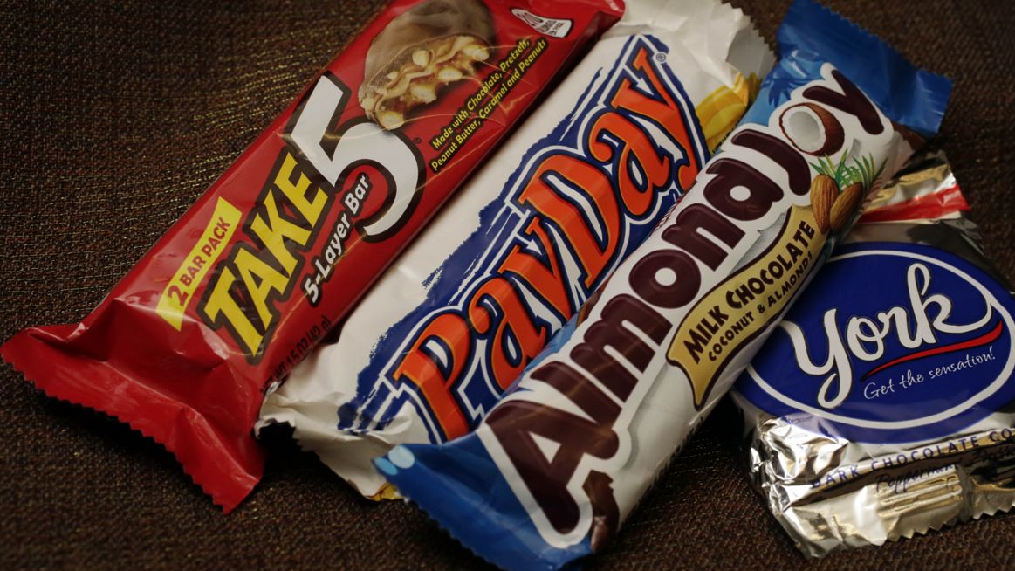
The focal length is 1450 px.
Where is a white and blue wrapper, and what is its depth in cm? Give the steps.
Pixel: (681, 305)
Endpoints: (475, 551), (894, 54)
Size in pixels = √((894 - 475)² + (551 - 54)²) = 650 px
True size ≈ 15.0 cm
Depth = focal length · true size / size in pixels = 1450 · 15.0 / 650 = 33.5 cm
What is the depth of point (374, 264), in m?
0.341
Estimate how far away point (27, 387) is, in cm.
33.2
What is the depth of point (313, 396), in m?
0.331
